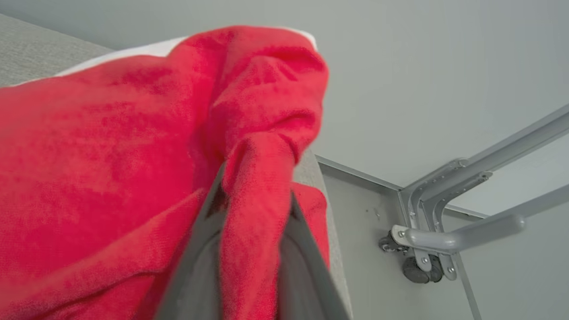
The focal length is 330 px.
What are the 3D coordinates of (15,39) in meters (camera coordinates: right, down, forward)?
(-0.187, -0.084, 0.209)

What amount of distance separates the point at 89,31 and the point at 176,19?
0.142 metres

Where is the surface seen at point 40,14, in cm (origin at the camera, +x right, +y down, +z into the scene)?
(-37.2, -22.2, 45.9)

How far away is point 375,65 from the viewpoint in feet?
2.048

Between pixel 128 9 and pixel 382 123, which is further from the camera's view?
pixel 382 123

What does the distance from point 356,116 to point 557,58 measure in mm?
343

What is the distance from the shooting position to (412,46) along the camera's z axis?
594 millimetres

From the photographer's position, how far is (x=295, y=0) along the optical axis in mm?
498

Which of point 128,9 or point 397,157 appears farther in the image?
point 397,157

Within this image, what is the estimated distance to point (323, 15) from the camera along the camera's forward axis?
1.728 ft

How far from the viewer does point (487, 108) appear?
671mm

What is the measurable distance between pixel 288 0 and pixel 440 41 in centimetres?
28.0

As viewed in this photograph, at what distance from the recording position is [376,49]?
23.42 inches

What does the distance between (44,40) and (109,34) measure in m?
0.317

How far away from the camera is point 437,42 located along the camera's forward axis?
59.0 cm

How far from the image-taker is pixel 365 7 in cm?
52.4

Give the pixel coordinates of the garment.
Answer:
[48,182]

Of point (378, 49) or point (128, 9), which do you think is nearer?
point (128, 9)
